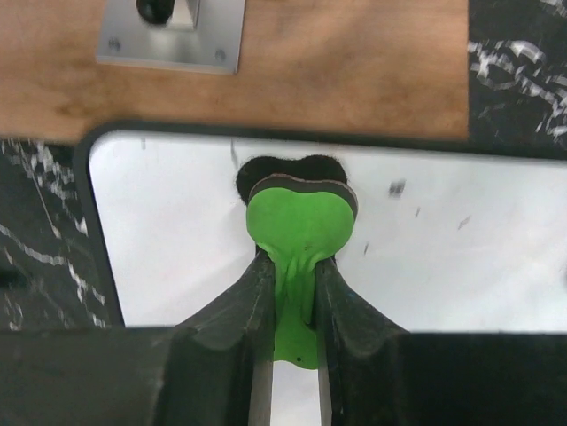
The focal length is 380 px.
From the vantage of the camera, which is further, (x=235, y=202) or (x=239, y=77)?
(x=239, y=77)

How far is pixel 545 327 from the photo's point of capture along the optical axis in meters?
0.16

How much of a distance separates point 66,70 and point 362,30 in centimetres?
21.5

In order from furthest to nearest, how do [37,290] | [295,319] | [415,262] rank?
[37,290] > [415,262] > [295,319]

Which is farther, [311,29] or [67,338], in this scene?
[311,29]

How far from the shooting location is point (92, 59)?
276mm

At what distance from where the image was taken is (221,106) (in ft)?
0.89

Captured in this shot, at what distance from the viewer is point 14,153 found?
0.903 feet

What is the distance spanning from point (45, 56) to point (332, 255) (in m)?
0.27

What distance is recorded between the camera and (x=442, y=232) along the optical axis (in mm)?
144

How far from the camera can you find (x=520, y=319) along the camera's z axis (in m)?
0.16

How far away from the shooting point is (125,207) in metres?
0.15

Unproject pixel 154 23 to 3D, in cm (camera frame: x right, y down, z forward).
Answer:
(-8.2, -12.1, 24.9)

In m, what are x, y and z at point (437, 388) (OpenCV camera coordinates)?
(0.012, 0.014, 0.030)

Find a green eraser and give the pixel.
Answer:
(299, 213)

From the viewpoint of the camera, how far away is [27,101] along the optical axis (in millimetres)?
271

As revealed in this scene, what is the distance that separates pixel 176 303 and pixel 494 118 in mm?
263

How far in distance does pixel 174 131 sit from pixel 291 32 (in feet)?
0.61
